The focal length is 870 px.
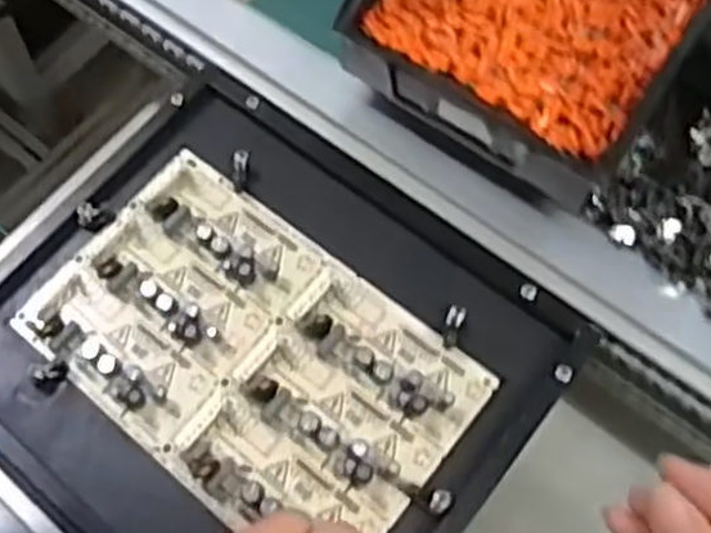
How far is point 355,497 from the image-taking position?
0.412 metres

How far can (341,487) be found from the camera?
1.353 ft

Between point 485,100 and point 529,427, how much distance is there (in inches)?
6.20

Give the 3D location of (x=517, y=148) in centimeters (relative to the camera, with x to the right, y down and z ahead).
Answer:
(7.7, -5.7, 42.9)

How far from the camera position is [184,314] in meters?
0.437

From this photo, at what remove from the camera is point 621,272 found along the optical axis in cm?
45.8

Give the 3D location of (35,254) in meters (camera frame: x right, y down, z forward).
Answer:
(-0.170, -0.006, 0.442)

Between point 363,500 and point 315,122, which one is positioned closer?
point 363,500

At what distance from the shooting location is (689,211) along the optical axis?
0.454 m

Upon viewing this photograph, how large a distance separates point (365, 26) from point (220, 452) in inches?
8.80

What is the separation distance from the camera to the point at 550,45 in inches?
17.53

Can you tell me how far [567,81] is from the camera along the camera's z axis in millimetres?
435

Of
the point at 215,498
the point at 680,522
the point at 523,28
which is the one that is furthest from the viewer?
the point at 523,28

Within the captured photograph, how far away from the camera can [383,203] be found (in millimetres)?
478

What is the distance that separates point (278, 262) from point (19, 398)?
148 millimetres

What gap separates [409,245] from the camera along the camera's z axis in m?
0.469

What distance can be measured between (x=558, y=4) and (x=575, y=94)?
0.056 m

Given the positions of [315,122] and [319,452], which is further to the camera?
[315,122]

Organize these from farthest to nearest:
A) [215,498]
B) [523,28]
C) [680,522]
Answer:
1. [523,28]
2. [215,498]
3. [680,522]

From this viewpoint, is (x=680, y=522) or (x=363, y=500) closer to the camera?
(x=680, y=522)

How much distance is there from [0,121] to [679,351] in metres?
1.030

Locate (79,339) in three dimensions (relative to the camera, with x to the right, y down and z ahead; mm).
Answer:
(-140, 37, 428)

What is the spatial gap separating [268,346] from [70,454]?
110 millimetres
